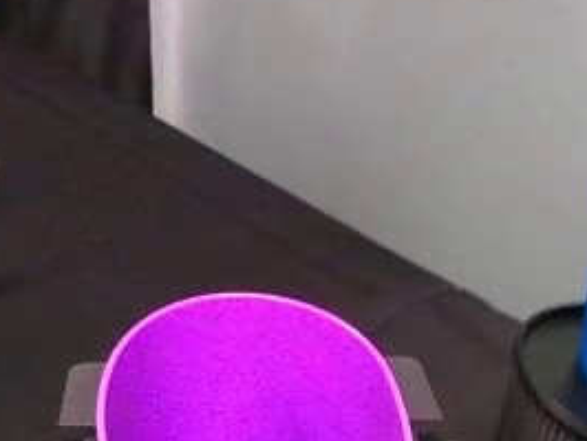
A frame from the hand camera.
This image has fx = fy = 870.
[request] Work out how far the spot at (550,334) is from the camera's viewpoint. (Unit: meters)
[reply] 0.326 m.
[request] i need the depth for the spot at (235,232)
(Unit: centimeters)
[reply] 55.5 cm.
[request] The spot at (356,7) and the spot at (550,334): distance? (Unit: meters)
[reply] 0.636 m.
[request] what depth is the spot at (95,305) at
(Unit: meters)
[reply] 0.466 m.
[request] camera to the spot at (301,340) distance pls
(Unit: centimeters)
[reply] 16.6 cm.
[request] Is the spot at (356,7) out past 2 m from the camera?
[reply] No.
